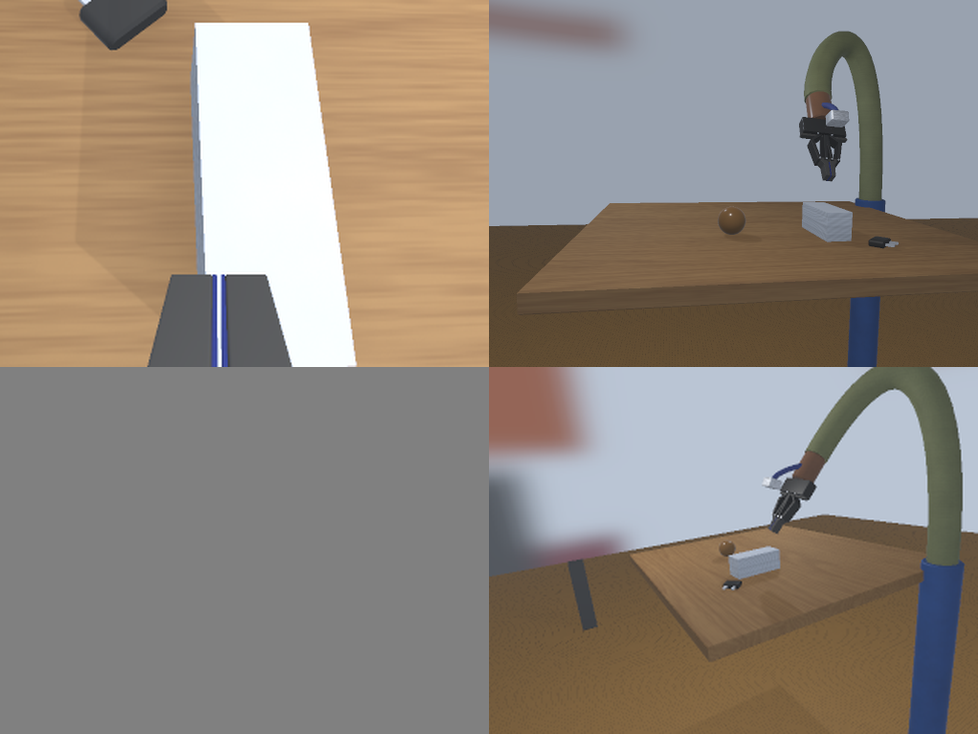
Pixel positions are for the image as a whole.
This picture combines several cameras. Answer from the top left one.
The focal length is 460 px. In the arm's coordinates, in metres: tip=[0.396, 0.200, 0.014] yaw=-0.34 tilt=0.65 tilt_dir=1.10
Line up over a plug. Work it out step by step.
Plug: pixel (120, 8)
Going straight down, the gripper lands at: (195, 302)
Offset right in the image ≈ -0.042 m
Offset up in the image ≈ 0.149 m
Image right, in the arm's axes = (cos(yaw), sin(yaw)) = (cos(-0.34), sin(-0.34)) = (0.943, -0.333)
Image up, in the arm's axes = (-sin(yaw), cos(yaw)) = (0.333, 0.943)
Move = offset right × image right + offset up × image up = -0.042 × (0.943, -0.333) + 0.149 × (0.333, 0.943) = (0.010, 0.154) m
New position = tip + move = (0.396, 0.200) + (0.010, 0.154) = (0.406, 0.354) m
Length of the move = √(0.010² + 0.154²) = 0.154 m
Already lined up (within 0.02 m)? 0.154 ≥ 0.02, so no
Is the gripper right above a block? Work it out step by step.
Block: pixel (268, 183)
Going straight down, the gripper lands at: (195, 302)
Offset right in the image ≈ 0.024 m
Offset up in the image ≈ 0.045 m
Image right, in the arm's axes = (cos(yaw), sin(yaw)) = (cos(-0.34), sin(-0.34)) = (0.943, -0.333)
Image up, in the arm's axes = (-sin(yaw), cos(yaw)) = (0.333, 0.943)
Move = offset right × image right + offset up × image up = 0.024 × (0.943, -0.333) + 0.045 × (0.333, 0.943) = (0.038, 0.034) m
New position = tip + move = (0.396, 0.200) + (0.038, 0.034) = (0.434, 0.234) m
Length of the move = √(0.038² + 0.034²) = 0.051 m
Lined up (within 0.02 m)? 0.051 ≥ 0.02, so no
